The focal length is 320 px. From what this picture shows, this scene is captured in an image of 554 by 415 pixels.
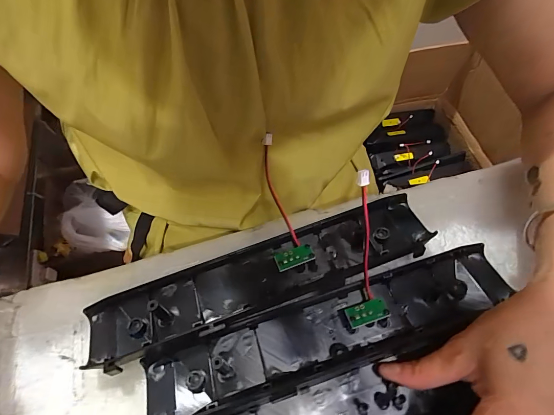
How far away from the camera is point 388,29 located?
0.651 ft

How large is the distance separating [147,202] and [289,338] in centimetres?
18.7

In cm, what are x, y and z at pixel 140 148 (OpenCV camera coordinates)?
(-8.3, -3.6, 19.7)

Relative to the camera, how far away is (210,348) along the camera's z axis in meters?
0.24

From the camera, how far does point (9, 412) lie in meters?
0.23

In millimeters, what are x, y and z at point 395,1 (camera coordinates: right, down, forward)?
(70, -121, 187)

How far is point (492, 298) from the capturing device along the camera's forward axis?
0.23m

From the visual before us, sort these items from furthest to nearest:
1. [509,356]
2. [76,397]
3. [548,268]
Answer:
[76,397] → [548,268] → [509,356]

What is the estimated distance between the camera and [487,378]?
172 mm

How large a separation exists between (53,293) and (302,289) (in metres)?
0.21

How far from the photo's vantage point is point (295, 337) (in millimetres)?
244

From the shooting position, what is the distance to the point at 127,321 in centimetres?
25.3

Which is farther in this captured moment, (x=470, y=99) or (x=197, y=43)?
(x=470, y=99)

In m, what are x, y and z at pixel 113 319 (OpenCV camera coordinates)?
(-0.127, 0.087, 0.251)

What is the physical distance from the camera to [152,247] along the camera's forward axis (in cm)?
37.2

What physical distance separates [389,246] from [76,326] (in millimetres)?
265

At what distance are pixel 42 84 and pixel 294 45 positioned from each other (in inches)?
5.53

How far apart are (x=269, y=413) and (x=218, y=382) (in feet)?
0.14

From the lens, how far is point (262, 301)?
0.26 metres

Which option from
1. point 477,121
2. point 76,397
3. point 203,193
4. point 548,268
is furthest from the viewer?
point 477,121

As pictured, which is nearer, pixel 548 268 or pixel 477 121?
pixel 548 268

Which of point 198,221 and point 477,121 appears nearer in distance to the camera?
point 198,221
